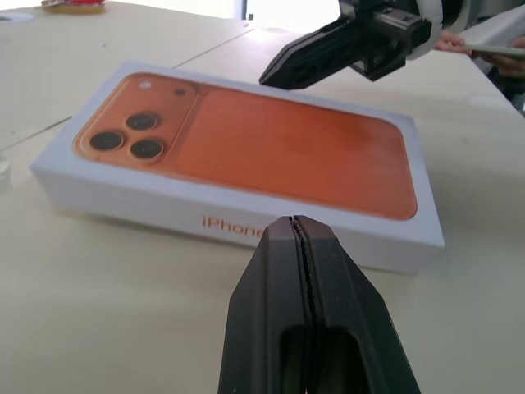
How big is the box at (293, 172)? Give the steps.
True size ≈ 18.4 cm
Edges: (63, 129), (432, 199)
Size in pixels = √((432 − 63)² + (199 − 129)²) = 376 px
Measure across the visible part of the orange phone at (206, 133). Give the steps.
True size ≈ 16.6 cm
Edges: (96, 112), (410, 173)
Size in pixels = √((410 − 96)² + (173 − 112)²) = 320 px
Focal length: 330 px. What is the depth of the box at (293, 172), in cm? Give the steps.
Depth = focal length × true size / size in pixels = 330 × 18.4 / 376 = 16.1 cm
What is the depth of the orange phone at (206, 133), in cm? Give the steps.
Depth = focal length × true size / size in pixels = 330 × 16.6 / 320 = 17.1 cm
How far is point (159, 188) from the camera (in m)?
0.138
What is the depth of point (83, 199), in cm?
14.7
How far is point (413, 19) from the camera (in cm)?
17.5
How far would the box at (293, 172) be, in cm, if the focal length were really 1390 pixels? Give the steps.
Depth = focal length × true size / size in pixels = 1390 × 18.4 / 376 = 68.0 cm
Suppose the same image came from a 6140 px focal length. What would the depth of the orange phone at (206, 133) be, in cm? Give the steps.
Depth = focal length × true size / size in pixels = 6140 × 16.6 / 320 = 318.5 cm
